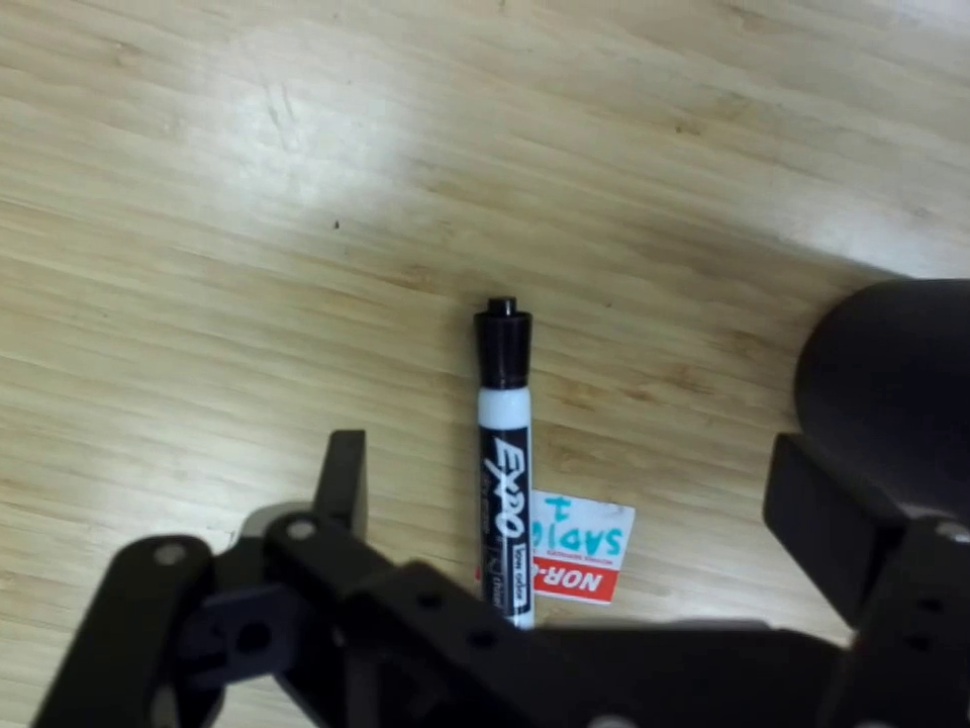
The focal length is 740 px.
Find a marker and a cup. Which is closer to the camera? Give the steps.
Marker: at (505, 465), depth ≈ 23.9 cm
Cup: at (948, 395), depth ≈ 19.3 cm
Depths: 19.3 < 23.9
Closer to the camera: cup
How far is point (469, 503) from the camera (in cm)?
26.0
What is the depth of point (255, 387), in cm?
24.6
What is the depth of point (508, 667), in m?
0.079
